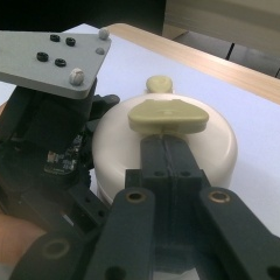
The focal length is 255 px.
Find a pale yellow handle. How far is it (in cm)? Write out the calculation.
Position in the image: (169, 116)
Edges: (128, 117), (208, 117)
Size in the image = 208 - 128 = 80 px
True size ≈ 3.0 cm
Depth = focal length · true size / size in the image = 255 · 3.0 / 80 = 9.6 cm
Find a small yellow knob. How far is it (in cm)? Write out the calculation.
Position in the image: (159, 83)
Edges: (146, 83), (171, 83)
Size in the image = 171 - 146 = 25 px
True size ≈ 1.8 cm
Depth = focal length · true size / size in the image = 255 · 1.8 / 25 = 18.4 cm
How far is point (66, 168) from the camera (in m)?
0.122
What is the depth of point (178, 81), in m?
0.378
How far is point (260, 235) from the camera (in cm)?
5.5
